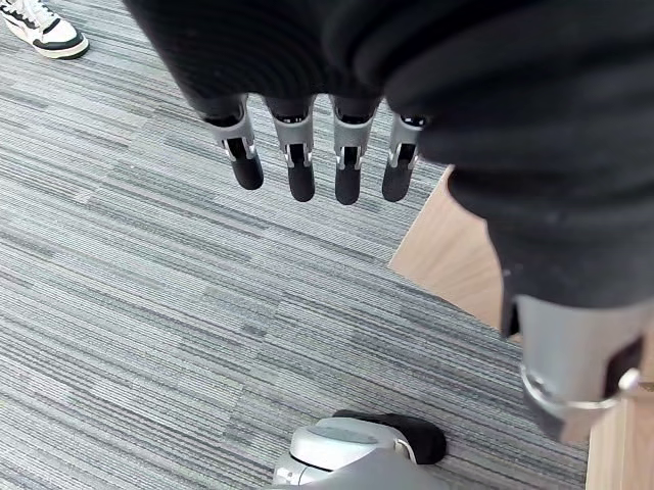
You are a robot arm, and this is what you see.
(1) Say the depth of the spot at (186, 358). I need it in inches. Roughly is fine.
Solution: 22 inches
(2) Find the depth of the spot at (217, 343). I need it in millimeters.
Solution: 570 millimeters
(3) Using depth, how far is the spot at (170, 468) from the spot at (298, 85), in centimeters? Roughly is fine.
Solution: 63 centimeters
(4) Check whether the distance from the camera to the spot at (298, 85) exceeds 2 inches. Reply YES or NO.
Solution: YES
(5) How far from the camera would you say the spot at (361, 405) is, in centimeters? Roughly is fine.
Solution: 54 centimeters
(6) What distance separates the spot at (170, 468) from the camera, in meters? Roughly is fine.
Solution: 0.50 meters
